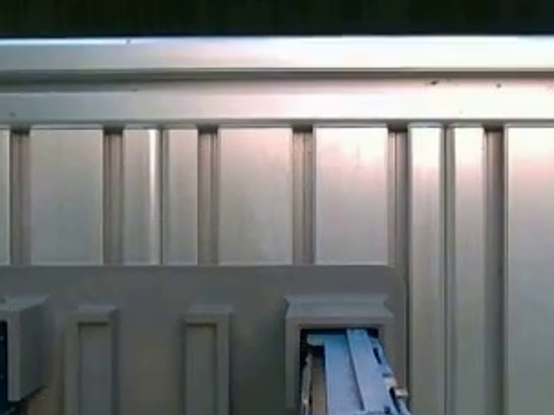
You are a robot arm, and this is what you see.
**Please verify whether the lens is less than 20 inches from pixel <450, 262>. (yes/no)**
yes

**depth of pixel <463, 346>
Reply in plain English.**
Pixel <463, 346> sits about 11.7 inches away.

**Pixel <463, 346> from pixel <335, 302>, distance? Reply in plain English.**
Around 2.3 inches.

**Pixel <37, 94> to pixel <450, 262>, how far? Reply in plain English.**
Looks like 7.3 inches.

